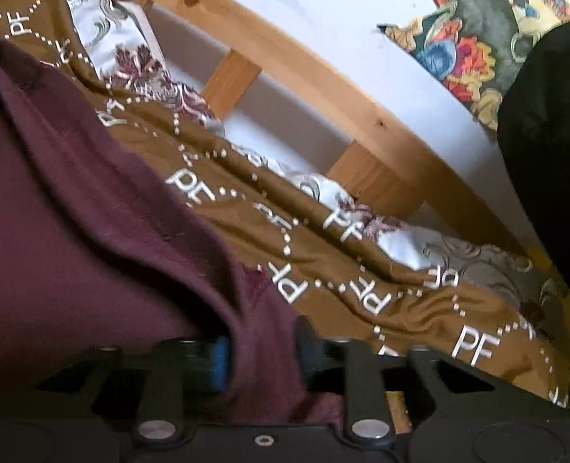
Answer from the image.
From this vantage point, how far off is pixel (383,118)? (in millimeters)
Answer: about 419 millimeters
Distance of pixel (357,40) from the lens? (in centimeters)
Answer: about 44.8 centimeters
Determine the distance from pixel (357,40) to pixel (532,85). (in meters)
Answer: about 0.284 meters
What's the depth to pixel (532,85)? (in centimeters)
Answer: about 22.5 centimeters
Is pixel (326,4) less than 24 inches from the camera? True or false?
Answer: true
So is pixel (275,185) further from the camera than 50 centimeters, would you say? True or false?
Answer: false
